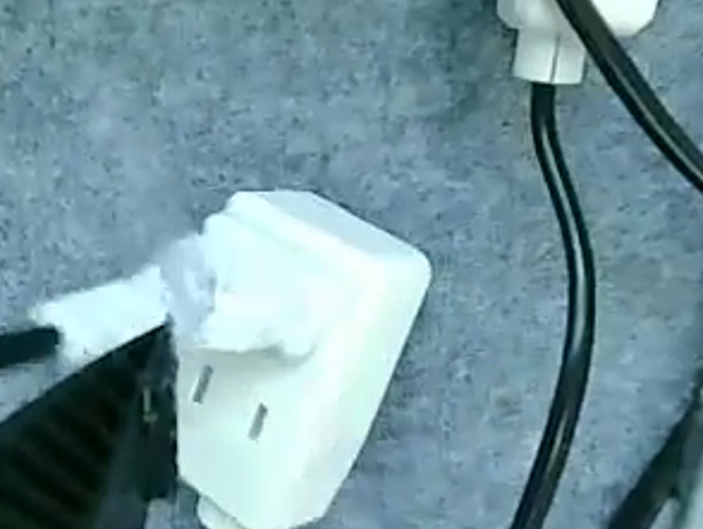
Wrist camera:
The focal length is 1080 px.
How long would a straight line from the spot at pixel (505, 168) to the spot at pixel (498, 477) be in centimeters?

about 5.2 cm

The spot at pixel (367, 221) is how far from the camera in centimeters?

about 17.6 cm

Compute the norm of the vector from the spot at pixel (668, 27) to the spot at pixel (300, 10). (Unit: centimeters)

about 5.6 cm

